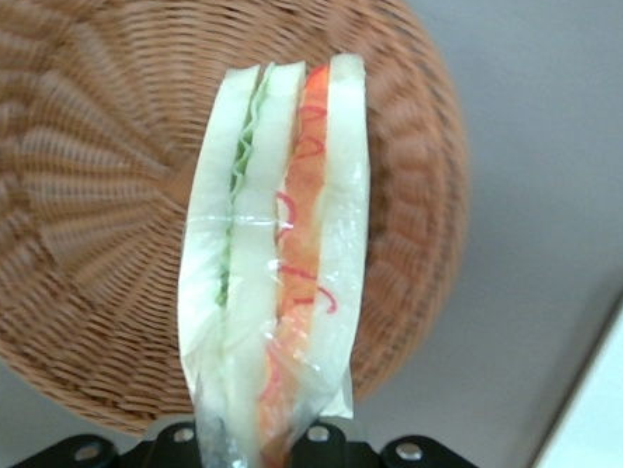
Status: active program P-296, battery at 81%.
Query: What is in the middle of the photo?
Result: It is a sandwich in clear plastic wrapping.
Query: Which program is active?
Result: The active program is P-296.
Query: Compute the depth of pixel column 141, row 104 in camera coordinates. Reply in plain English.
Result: Somewhere near 0.311 m.
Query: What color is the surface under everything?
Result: The surface is a plain grey.
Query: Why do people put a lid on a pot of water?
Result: A lid traps heat so the water boils faster.
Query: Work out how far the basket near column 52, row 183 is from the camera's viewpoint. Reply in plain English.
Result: The depth is 0.327 m.
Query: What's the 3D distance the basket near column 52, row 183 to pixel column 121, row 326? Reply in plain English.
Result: Looks like 0.099 m.
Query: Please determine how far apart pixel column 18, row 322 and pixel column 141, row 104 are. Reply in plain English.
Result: Around 0.147 m, point to point.
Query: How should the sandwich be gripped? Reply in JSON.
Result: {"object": "sandwich", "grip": "gentle", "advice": "Hold it lightly by the sides so the soft bread isn't crushed."}
